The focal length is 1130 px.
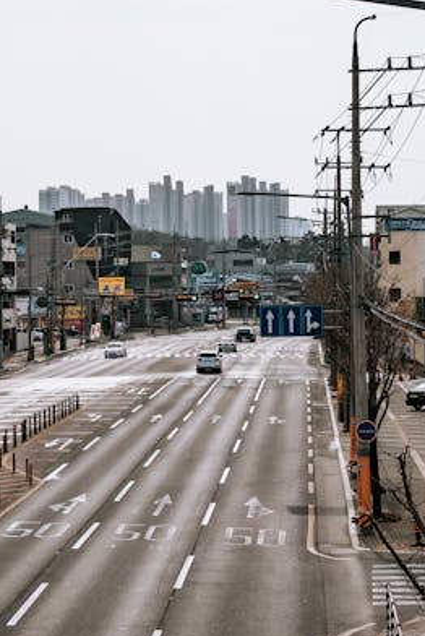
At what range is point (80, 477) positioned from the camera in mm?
39792

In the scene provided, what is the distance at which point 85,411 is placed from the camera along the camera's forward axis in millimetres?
59611

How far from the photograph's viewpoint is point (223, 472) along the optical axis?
40.9m

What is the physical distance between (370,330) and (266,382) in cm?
3246

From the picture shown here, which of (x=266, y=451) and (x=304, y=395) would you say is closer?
(x=266, y=451)

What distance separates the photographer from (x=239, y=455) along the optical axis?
45.1m

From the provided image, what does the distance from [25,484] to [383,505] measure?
12140mm

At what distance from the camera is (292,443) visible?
4795cm

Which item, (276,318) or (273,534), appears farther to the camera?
(276,318)

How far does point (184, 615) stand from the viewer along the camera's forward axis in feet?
74.6

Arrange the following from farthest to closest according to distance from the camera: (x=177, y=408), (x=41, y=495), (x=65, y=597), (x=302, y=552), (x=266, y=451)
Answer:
(x=177, y=408), (x=266, y=451), (x=41, y=495), (x=302, y=552), (x=65, y=597)

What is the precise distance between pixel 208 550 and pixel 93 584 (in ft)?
14.0

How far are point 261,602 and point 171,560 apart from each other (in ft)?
13.7

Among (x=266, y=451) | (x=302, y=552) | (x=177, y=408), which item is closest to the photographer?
(x=302, y=552)

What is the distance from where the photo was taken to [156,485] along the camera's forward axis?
38266 millimetres

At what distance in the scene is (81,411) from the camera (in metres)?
59.6

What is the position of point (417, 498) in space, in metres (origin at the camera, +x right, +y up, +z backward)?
(6.25, -5.51, -34.86)

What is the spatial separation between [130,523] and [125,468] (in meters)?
9.99

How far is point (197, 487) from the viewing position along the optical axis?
3796 cm

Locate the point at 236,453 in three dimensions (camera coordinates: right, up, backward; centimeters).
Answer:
(94, -542, -4552)

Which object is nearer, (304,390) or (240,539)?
(240,539)

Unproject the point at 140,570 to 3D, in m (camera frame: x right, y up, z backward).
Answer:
(-1.69, -5.88, -26.55)

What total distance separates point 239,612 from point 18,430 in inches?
1168
